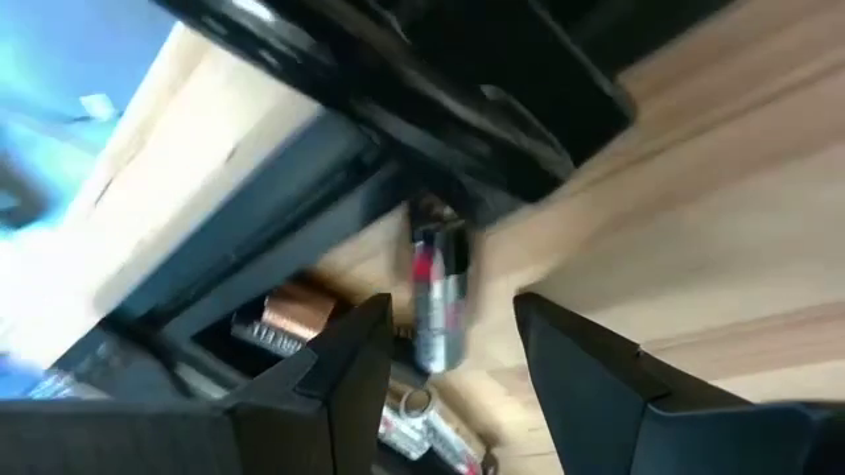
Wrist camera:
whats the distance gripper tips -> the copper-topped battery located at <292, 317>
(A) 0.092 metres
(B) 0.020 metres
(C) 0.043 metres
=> (C)
